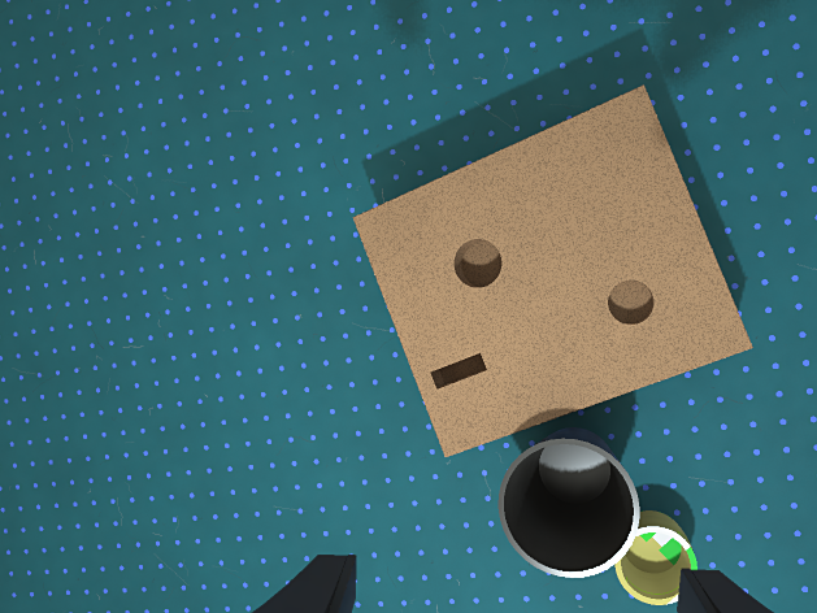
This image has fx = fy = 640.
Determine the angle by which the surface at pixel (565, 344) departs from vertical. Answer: ~90°.
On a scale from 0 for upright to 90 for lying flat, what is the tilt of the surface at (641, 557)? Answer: ~90°.
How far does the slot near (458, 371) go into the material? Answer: ~2 cm.
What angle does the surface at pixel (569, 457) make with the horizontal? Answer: ~0°.
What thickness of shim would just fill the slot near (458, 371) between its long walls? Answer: ~1 cm.
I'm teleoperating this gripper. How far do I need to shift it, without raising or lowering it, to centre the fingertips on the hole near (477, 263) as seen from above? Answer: ~10 cm.
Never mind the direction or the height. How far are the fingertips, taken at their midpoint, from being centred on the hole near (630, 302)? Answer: ~8 cm.
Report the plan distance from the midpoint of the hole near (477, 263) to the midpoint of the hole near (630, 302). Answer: ~9 cm.
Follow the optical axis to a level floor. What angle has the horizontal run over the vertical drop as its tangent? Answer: ~17°.
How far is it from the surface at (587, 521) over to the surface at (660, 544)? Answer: ~6 cm.
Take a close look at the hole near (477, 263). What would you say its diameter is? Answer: ~3 cm.
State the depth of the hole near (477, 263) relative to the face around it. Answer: ~2 cm.
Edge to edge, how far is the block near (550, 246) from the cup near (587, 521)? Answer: ~1 cm.
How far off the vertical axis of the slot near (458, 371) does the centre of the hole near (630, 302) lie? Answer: ~11 cm.
